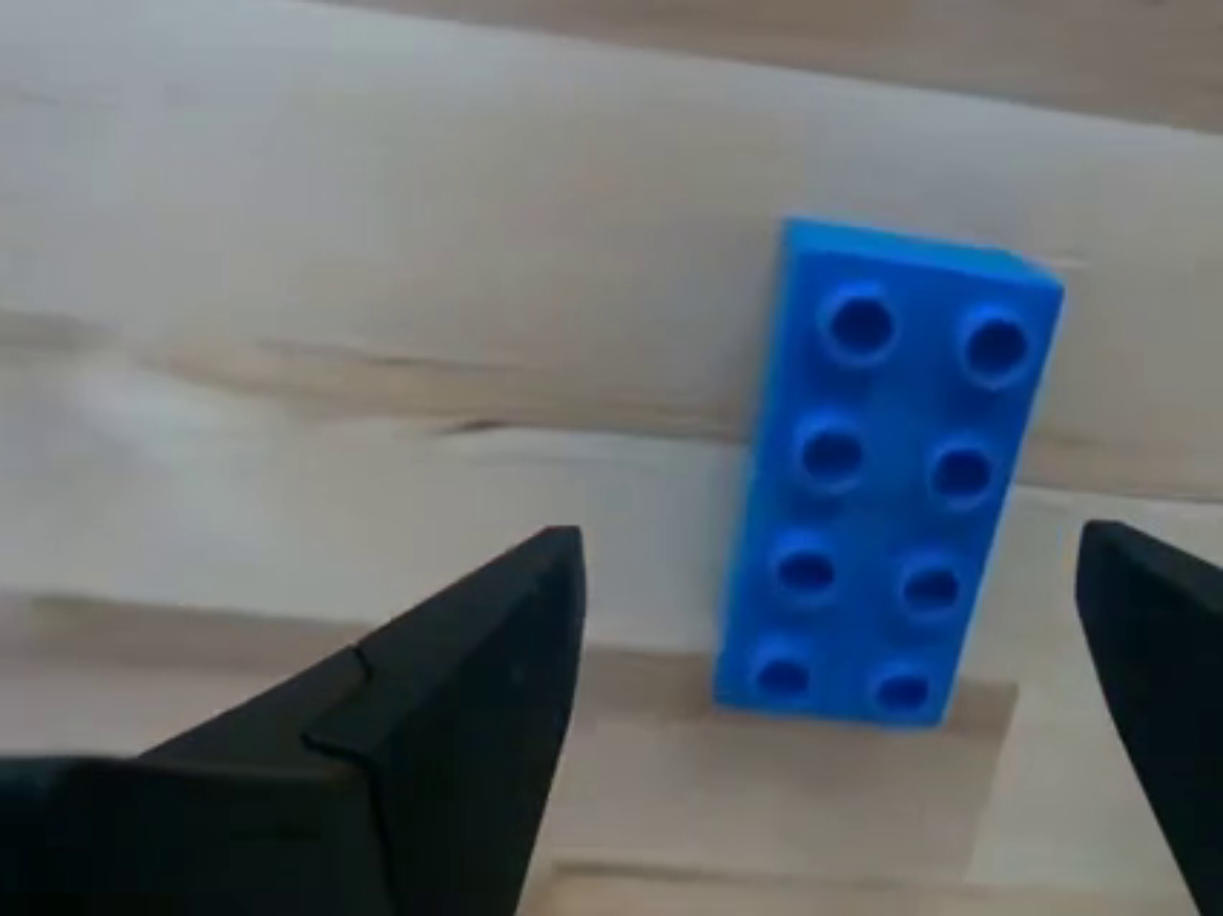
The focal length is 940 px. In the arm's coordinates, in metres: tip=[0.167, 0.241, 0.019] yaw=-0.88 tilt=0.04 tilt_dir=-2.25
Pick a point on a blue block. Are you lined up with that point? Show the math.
Blue block: pixel (894, 469)
Going straight down, the gripper lands at: (828, 484)
Error right in the picture ≈ 0.008 m
Error up in the picture ≈ 0.001 m
Picture right, in the arm's axes = (cos(yaw), sin(yaw)) = (cos(-0.88), sin(-0.88)) = (0.637, -0.771)
Picture up, in the arm's axes = (-sin(yaw), cos(yaw)) = (0.771, 0.637)
Move = error right × picture right + error up × picture up = 0.008 × (0.637, -0.771) + 0.001 × (0.771, 0.637) = (0.006, -0.006) m
Goal = tip + move = (0.167, 0.241) + (0.006, -0.006) = (0.173, 0.235) m
Distance to move = √(0.006² + (-0.006)²) = 0.008 m
Lined up (within 0.02 m)? 0.008 < 0.02, so yes
